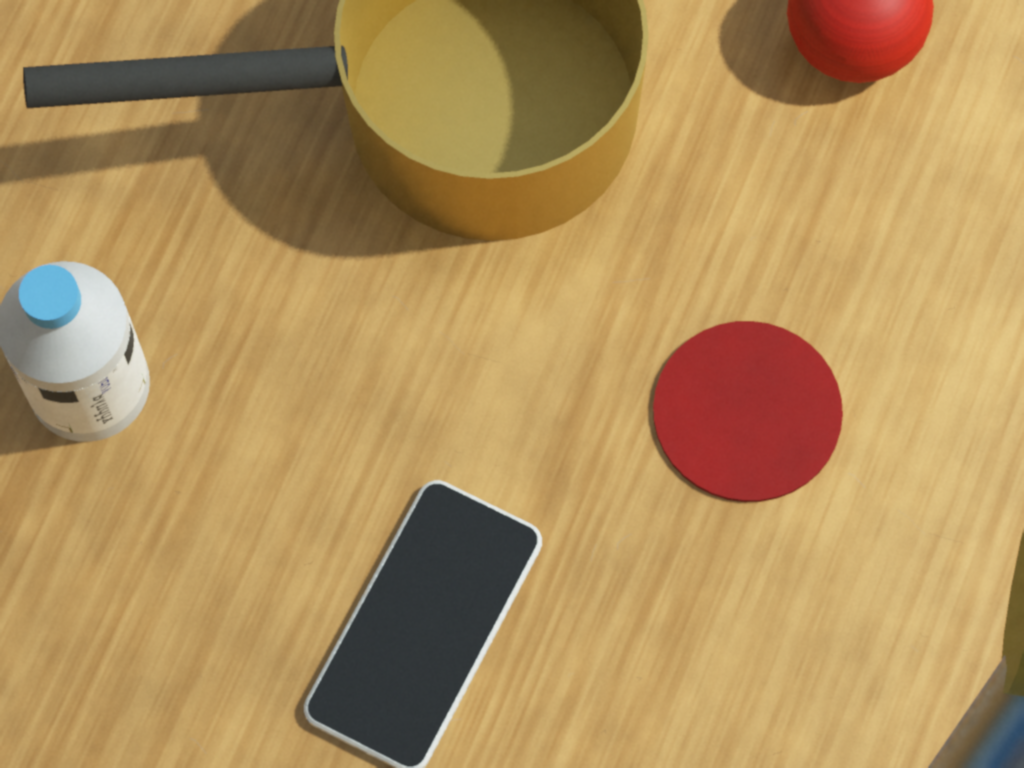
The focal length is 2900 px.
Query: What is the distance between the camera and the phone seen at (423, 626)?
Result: 1.55 meters
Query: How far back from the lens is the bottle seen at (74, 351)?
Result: 1.49 meters
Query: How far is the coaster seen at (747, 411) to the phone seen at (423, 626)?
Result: 0.21 meters
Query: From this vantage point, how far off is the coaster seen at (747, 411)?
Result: 1.59 meters
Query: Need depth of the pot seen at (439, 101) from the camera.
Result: 1.65 meters
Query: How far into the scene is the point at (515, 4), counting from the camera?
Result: 1.67 meters
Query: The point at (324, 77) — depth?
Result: 1.56 meters
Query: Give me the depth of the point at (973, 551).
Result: 1.57 meters
